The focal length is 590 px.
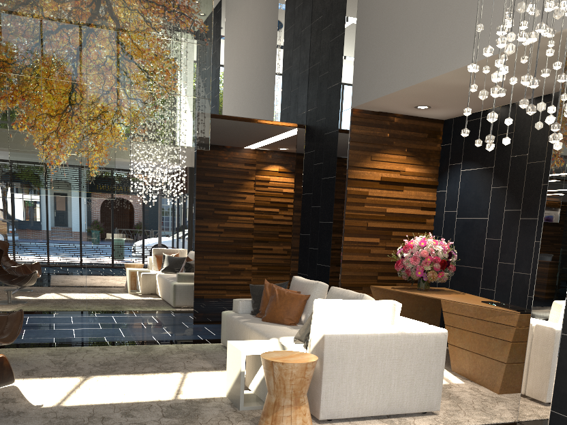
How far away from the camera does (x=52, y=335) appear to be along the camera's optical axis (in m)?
6.79

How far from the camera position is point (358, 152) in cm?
738

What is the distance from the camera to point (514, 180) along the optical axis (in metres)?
6.49

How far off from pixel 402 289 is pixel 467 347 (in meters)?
1.34

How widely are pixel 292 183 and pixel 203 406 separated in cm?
775

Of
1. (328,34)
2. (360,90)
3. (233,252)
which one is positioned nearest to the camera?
(360,90)

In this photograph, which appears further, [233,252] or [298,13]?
[233,252]

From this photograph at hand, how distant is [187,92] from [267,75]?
1.65m

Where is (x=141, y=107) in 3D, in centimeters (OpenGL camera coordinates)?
(-158, 112, -693)

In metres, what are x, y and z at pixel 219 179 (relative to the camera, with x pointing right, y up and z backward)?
(-1.18, 0.58, -11.20)

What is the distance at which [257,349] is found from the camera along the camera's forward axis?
430 cm

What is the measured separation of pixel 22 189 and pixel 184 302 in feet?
7.91

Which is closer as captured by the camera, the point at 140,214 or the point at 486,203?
the point at 486,203

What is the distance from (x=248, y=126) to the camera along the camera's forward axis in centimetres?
900

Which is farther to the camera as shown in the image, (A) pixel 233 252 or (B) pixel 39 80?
(A) pixel 233 252

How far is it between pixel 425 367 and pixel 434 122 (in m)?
4.20

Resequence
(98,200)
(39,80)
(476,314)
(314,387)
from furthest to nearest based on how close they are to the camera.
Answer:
(98,200)
(39,80)
(476,314)
(314,387)

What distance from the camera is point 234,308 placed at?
6.45 meters

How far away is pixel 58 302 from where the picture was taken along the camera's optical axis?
7409 millimetres

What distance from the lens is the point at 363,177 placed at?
7395 millimetres

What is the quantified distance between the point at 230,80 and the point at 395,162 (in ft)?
8.04

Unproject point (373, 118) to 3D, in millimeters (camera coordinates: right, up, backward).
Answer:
(1078, 1087, -7434)

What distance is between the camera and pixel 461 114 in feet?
24.2
